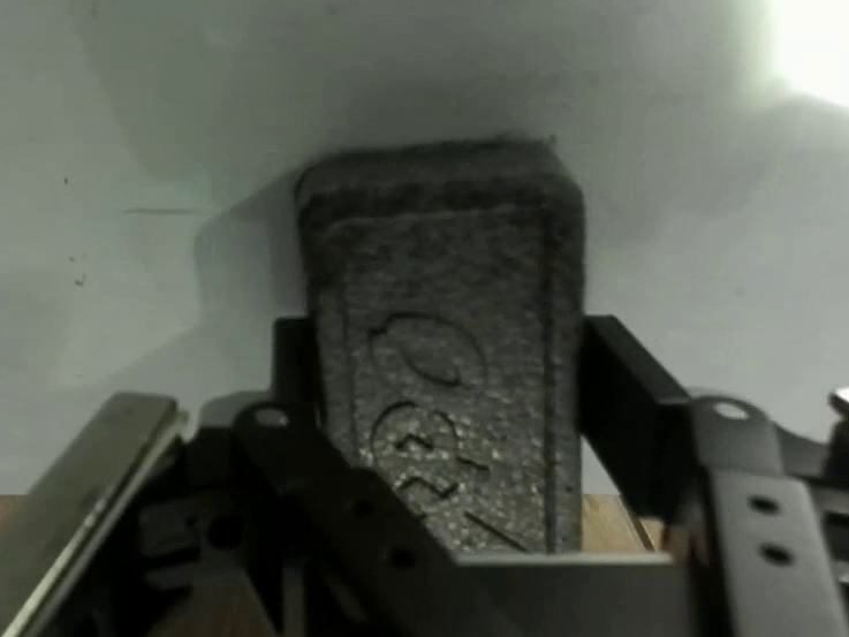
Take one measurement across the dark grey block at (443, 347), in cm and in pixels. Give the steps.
Actual span ≈ 4.8 cm
Edge pixels: (316, 347), (578, 347)
Span in the image = 578 − 316 = 262 px
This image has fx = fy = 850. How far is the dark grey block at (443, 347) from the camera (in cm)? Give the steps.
Depth = focal length × actual span / span in the image = 850 × 4.8 / 262 = 15.6 cm
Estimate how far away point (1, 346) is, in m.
0.195
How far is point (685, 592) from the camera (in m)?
0.091
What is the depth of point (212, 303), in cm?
18.5
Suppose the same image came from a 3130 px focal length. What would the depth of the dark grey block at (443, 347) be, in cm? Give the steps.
Depth = focal length × actual span / span in the image = 3130 × 4.8 / 262 = 57.3 cm
